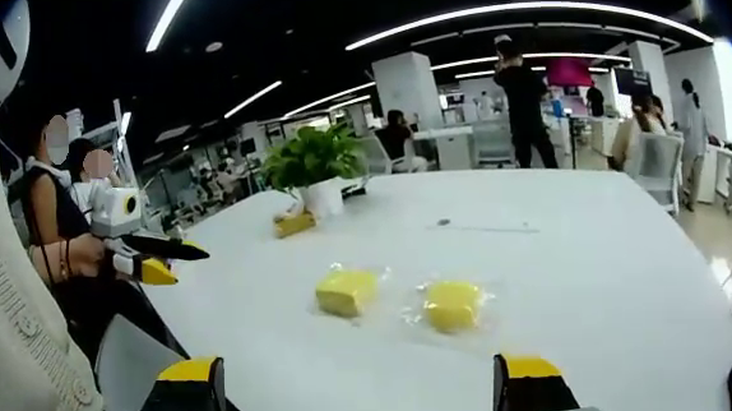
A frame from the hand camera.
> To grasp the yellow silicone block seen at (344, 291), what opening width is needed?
9.7 cm
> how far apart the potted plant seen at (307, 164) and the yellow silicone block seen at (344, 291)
51.4 cm
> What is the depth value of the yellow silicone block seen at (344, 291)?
42.5 cm
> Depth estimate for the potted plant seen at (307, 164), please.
80.3 cm
